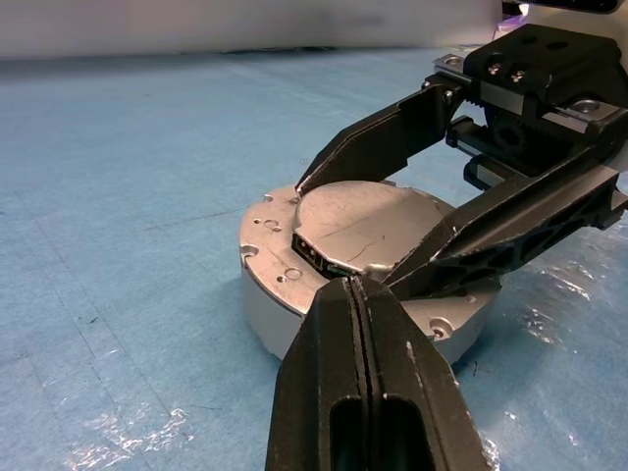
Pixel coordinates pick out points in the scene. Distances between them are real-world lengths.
Distance from pixel (156, 313) to pixel (349, 155)? No need to be exact. Write numbers in words.
ten centimetres
Distance from pixel (581, 364) to pixel (359, 233)? No need to be exact. Write numbers in words.
eleven centimetres
Distance from pixel (532, 105) to pixel (267, 380)? No need to be exact. Write numbers in words.
thirteen centimetres
What distance separates pixel (359, 233) from the camera? No need to be exact. Write numbers in words.
twelve centimetres
quick q: pixel (532, 105) farther from cam than pixel (75, 212)? True or false?
false
Say which is nearer to the lens: pixel (267, 380) or pixel (581, 364).
pixel (267, 380)
Estimate depth: pixel (349, 155). No need to be exact. Write numbers in words.
fifteen centimetres
